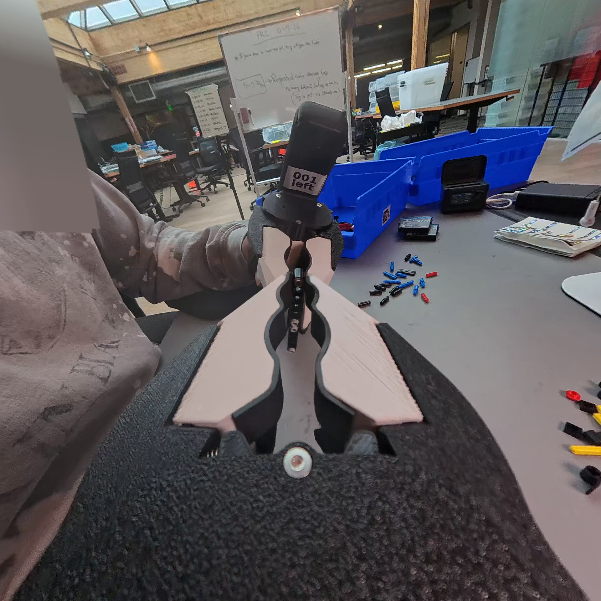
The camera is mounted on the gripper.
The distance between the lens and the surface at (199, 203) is 4706 mm.
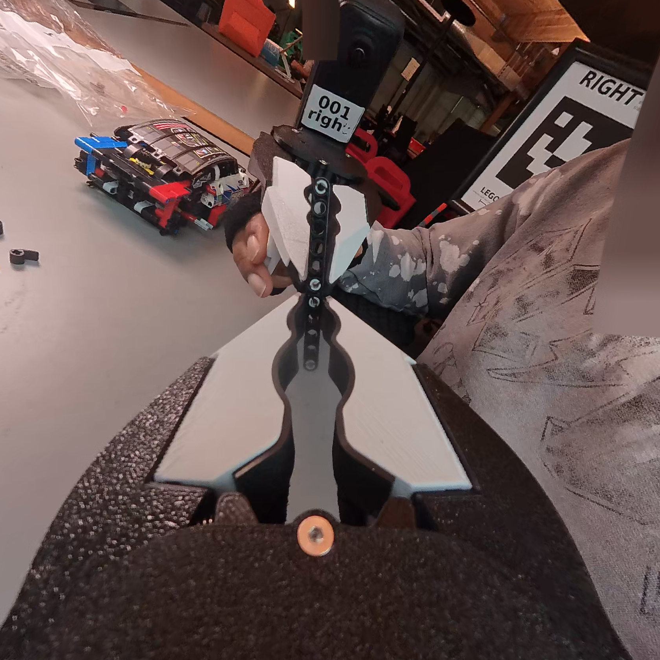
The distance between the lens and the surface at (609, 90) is 539 mm.
